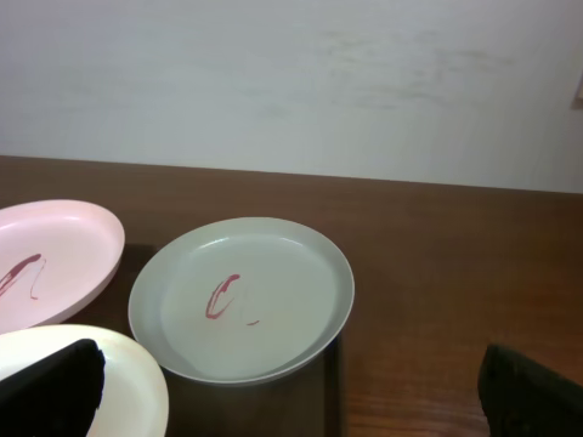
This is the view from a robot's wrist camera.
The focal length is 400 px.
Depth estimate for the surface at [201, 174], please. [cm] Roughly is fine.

62 cm

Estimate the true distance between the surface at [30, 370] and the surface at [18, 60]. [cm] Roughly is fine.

68 cm

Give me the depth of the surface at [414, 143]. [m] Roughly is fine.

0.60 m

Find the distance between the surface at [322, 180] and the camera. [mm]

613 mm

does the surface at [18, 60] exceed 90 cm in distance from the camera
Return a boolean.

false

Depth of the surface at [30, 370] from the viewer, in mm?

74 mm

